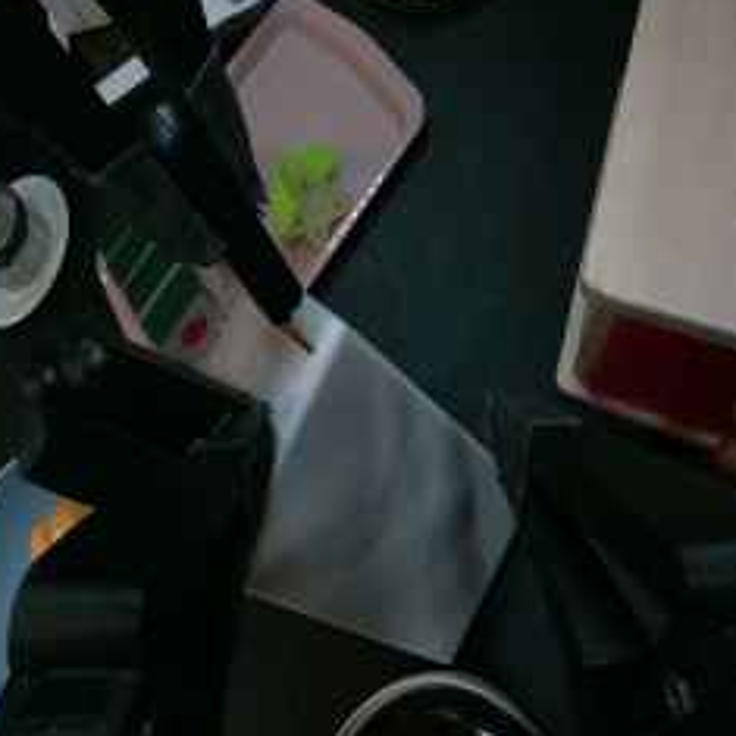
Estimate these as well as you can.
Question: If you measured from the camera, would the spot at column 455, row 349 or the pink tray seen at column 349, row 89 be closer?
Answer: the spot at column 455, row 349

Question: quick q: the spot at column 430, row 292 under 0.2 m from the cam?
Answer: no

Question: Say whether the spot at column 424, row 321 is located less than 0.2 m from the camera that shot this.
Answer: no

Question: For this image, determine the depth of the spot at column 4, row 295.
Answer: 0.375 m

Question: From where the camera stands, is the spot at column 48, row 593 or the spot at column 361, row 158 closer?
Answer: the spot at column 48, row 593

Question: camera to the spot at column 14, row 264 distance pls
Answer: 0.361 m

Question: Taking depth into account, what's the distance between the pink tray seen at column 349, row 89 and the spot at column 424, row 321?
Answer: 0.138 m

